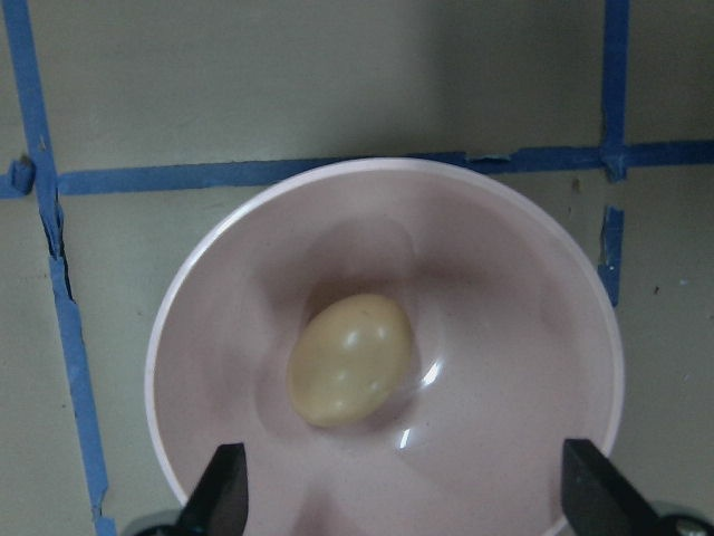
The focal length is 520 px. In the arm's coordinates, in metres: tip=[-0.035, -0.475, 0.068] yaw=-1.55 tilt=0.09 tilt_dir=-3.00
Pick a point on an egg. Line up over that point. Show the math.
Egg: at (350, 356)
Going straight down, the gripper lands at: (391, 399)
Offset right in the image ≈ -0.015 m
Offset up in the image ≈ 0.018 m
Image right, in the arm's axes = (cos(yaw), sin(yaw)) = (cos(-1.55), sin(-1.55)) = (0.021, -1.000)
Image up, in the arm's axes = (-sin(yaw), cos(yaw)) = (1.000, 0.021)
Move = offset right * image right + offset up * image up = -0.015 * (0.021, -1.000) + 0.018 * (1.000, 0.021) = (0.018, 0.015) m
Target = tip + move = (-0.035, -0.475) + (0.018, 0.015) = (-0.017, -0.460) m
Distance to move = sqrt(0.018^2 + 0.015^2) = 0.023 m
Lined up already (within 0.02 m)? 0.023 >= 0.02, so no
